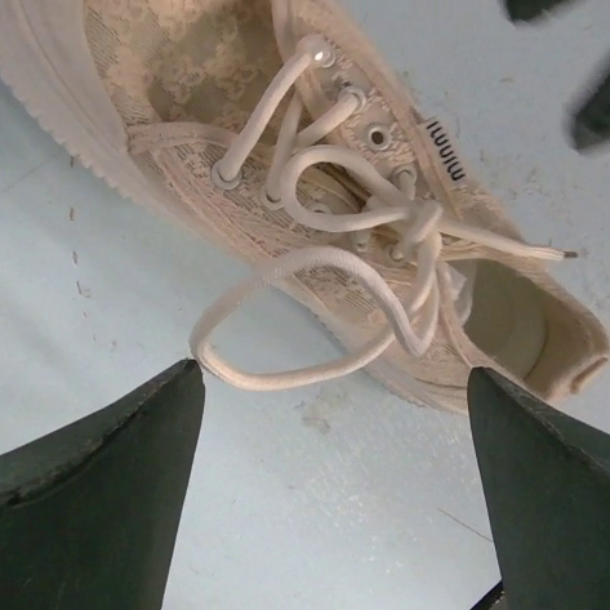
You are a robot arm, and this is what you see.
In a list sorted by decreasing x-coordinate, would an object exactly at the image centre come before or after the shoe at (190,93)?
Before.
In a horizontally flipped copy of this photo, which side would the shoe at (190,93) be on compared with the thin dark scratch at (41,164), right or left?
Left.
